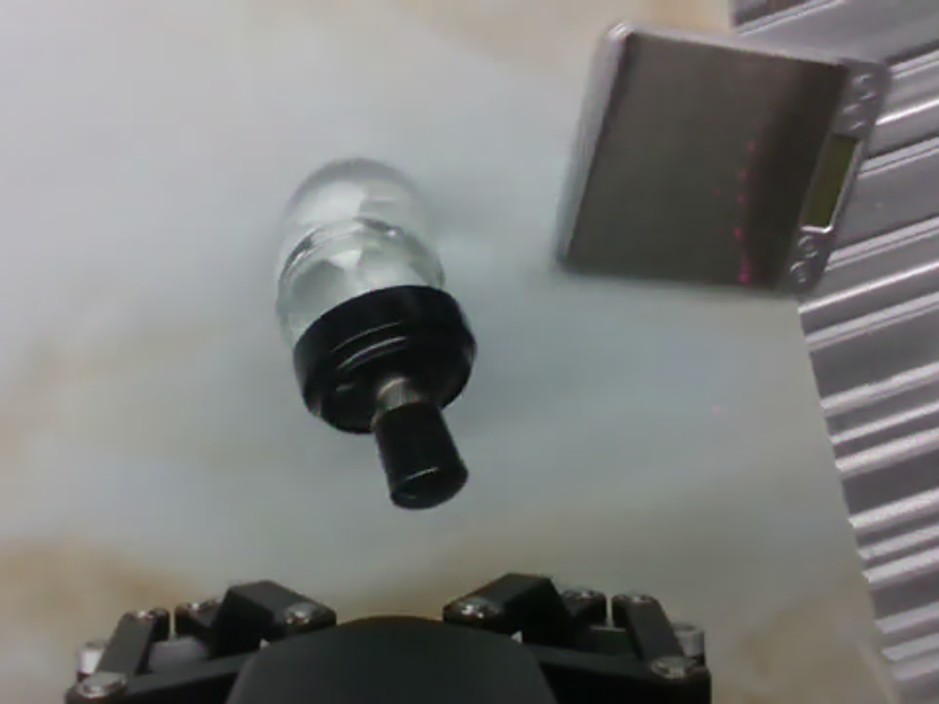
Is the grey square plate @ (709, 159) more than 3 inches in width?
yes
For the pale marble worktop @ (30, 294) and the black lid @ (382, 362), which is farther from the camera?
the pale marble worktop
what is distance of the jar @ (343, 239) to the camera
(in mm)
315 millimetres
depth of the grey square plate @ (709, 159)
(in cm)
38.6 centimetres
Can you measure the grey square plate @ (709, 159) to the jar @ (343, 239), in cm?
17.6 centimetres
